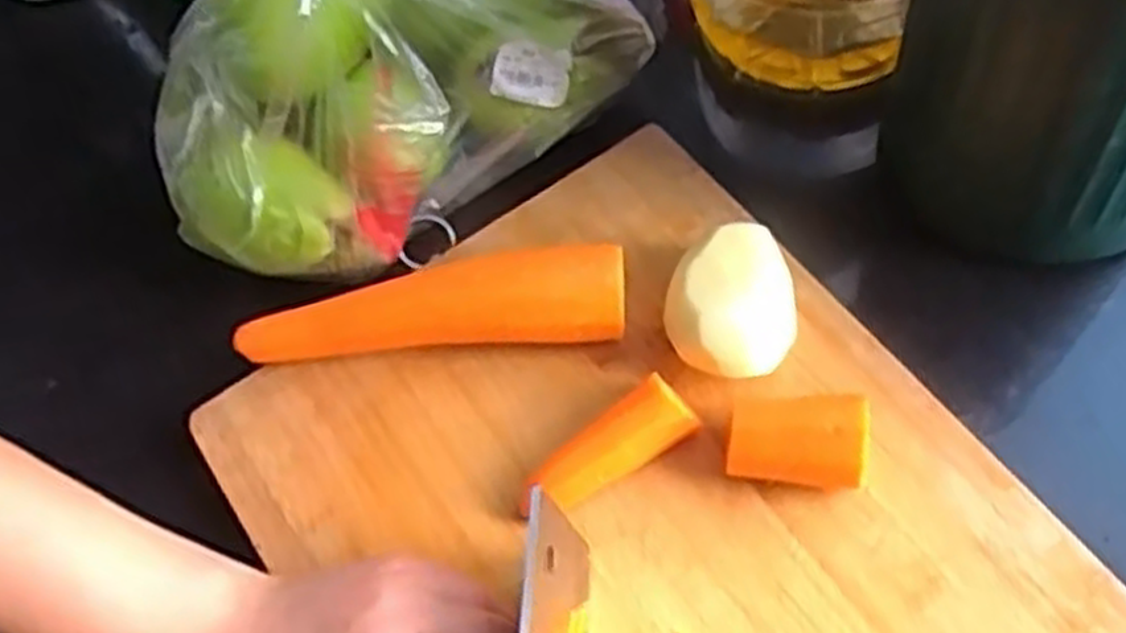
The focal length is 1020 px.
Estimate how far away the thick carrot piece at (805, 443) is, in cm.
43.3
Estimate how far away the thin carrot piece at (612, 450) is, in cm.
43.5
